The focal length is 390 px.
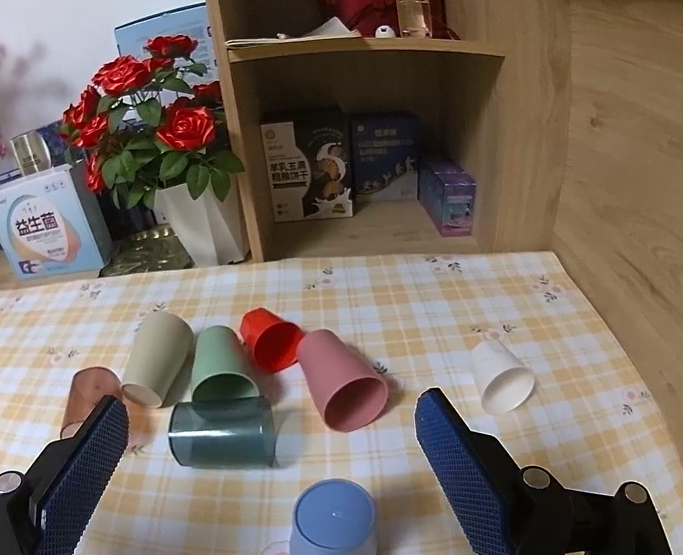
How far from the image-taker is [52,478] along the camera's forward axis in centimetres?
6.2

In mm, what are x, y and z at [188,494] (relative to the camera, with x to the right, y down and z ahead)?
(-142, 213, 323)

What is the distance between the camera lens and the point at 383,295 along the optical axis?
0.593 m

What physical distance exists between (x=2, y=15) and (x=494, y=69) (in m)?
1.201

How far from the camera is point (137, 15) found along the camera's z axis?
0.691 m

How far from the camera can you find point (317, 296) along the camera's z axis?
23.39 inches

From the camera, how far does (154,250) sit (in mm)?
794

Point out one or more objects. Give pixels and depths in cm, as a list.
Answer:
- yellow checked flower cloth (467, 313): 55.1 cm
- round blue plastic cup (333, 537): 20.6 cm

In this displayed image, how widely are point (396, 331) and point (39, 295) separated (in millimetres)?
683

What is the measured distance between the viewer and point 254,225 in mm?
631

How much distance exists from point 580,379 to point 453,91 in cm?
60.7

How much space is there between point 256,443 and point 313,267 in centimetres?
37.6

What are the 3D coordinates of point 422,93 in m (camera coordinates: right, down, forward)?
(0.204, -0.429, 0.850)

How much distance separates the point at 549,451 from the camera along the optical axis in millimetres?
354

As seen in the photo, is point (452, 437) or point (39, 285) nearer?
point (452, 437)

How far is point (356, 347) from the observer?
0.501 m

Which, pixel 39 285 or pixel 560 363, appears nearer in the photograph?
pixel 560 363

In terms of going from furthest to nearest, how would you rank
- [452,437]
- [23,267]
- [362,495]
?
1. [23,267]
2. [362,495]
3. [452,437]
